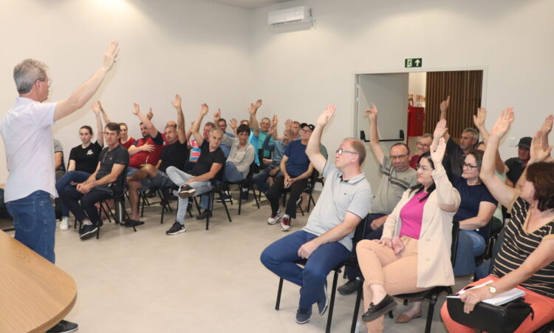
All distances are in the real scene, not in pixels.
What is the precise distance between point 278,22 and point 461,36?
3.44 m

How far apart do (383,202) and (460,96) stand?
894cm

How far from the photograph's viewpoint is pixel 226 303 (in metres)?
3.79

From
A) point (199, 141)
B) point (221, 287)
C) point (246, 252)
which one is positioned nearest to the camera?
point (221, 287)

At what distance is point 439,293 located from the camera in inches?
115

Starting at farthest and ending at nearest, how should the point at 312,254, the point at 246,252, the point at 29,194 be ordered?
the point at 246,252
the point at 312,254
the point at 29,194

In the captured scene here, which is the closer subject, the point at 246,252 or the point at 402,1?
the point at 246,252

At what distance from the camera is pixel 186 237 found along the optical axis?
18.5 ft

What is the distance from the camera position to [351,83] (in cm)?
795

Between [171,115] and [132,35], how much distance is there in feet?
4.87

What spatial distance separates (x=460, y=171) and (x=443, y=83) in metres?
8.55

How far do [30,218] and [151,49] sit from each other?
228 inches

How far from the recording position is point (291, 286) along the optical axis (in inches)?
162

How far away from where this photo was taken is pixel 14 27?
6.62 metres

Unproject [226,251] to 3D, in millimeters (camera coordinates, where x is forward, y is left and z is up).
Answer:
(5094, 539, -909)

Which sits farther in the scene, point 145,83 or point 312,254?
point 145,83

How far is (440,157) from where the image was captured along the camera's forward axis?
2908 mm

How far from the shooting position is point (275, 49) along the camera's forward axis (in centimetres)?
913

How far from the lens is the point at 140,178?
20.5 ft

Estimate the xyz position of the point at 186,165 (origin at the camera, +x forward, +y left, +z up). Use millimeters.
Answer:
(6934, 1312, 16)

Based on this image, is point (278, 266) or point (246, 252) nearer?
point (278, 266)

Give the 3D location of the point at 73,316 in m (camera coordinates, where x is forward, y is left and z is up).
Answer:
(3.52, 1.50, -1.10)

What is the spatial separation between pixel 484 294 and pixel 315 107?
6.43 m
